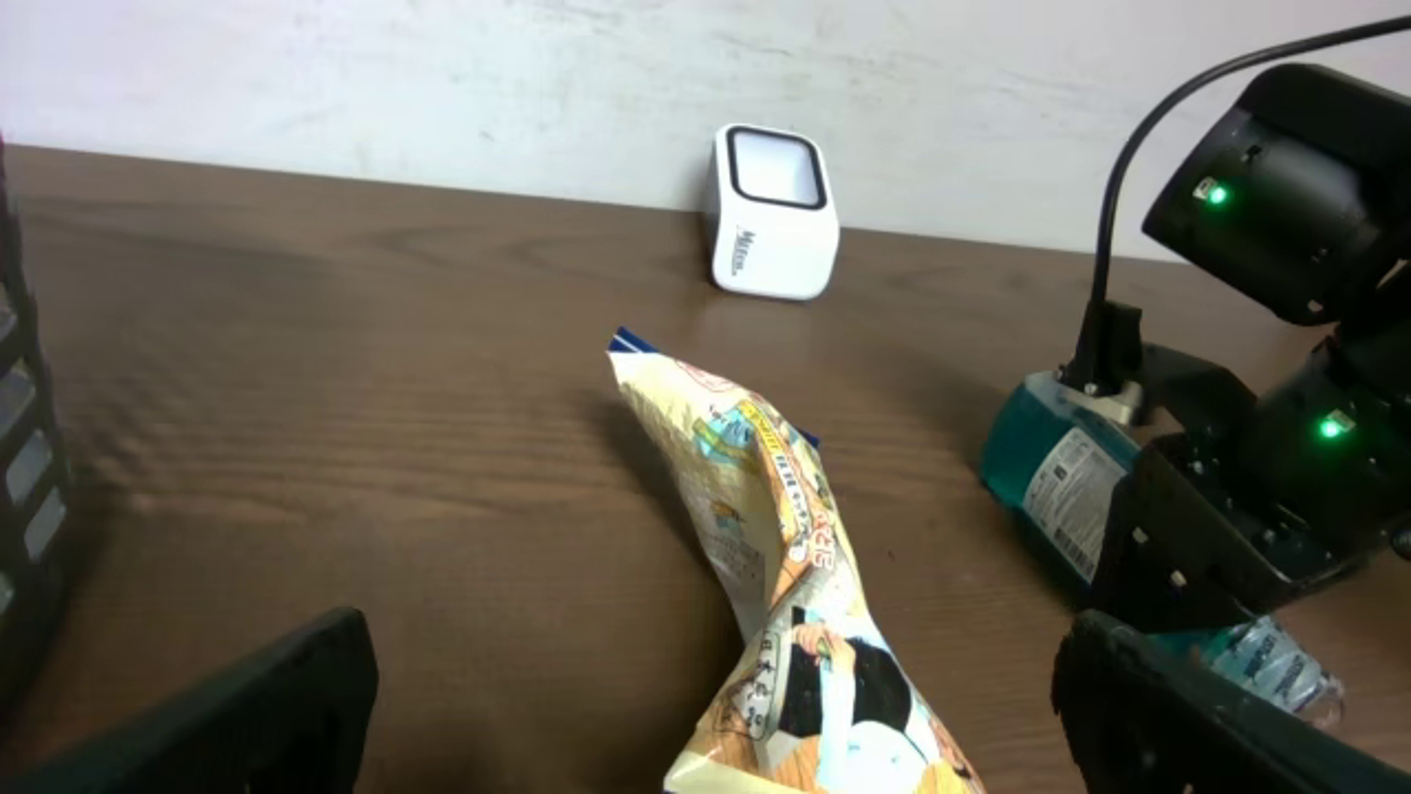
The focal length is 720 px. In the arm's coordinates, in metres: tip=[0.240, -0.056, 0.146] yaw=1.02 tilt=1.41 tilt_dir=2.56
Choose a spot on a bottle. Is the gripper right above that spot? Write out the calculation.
Bottle: at (1070, 490)
Spot straight below the gripper: below the picture
Gap right in the picture ≈ 0.193 m
Gap up in the picture ≈ 0.187 m
Picture right, in the arm's axes = (cos(yaw), sin(yaw)) = (cos(1.02), sin(1.02)) = (0.523, 0.852)
Picture up, in the arm's axes = (-sin(yaw), cos(yaw)) = (-0.852, 0.523)
Move = gap right × picture right + gap up × picture up = 0.193 × (0.523, 0.852) + 0.187 × (-0.852, 0.523) = (-0.058, 0.262) m
Goal = tip + move = (0.240, -0.056) + (-0.058, 0.262) = (0.182, 0.206) m
Length of the move = √((-0.058)² + 0.262²) = 0.268 m
Lined up (within 0.02 m)? 0.268 ≥ 0.02, so no
